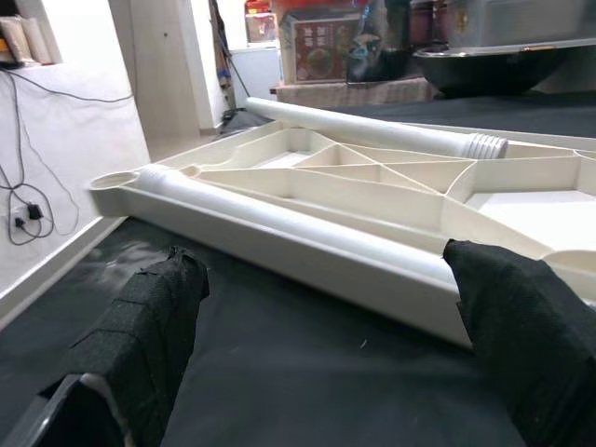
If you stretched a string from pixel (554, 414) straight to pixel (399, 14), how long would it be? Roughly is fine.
1176 millimetres

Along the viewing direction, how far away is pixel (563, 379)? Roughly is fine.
62 millimetres

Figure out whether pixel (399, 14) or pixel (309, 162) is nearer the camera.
Pixel (309, 162)

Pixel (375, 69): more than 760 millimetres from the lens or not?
Yes

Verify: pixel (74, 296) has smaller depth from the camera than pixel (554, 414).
No

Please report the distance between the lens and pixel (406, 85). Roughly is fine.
1060 millimetres

